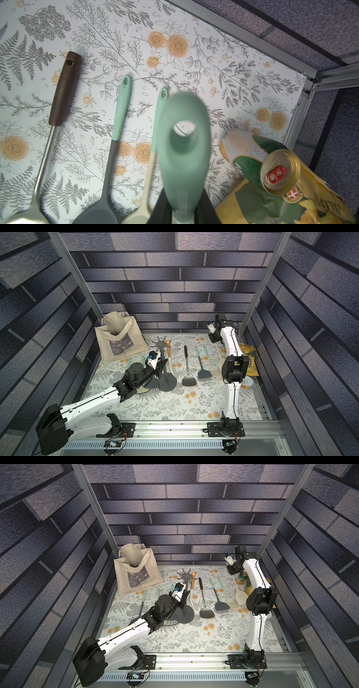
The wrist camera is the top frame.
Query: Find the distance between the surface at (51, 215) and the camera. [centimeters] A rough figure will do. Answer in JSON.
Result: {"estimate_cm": 23}
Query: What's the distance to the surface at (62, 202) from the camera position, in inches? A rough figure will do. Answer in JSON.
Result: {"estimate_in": 9}
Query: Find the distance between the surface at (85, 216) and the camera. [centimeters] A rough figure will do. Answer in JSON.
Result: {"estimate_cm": 23}
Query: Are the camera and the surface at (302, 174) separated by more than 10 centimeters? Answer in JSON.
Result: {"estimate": true}
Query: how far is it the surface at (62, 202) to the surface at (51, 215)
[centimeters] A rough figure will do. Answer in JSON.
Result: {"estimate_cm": 3}
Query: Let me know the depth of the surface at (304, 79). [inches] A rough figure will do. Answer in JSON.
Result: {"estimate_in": 11}
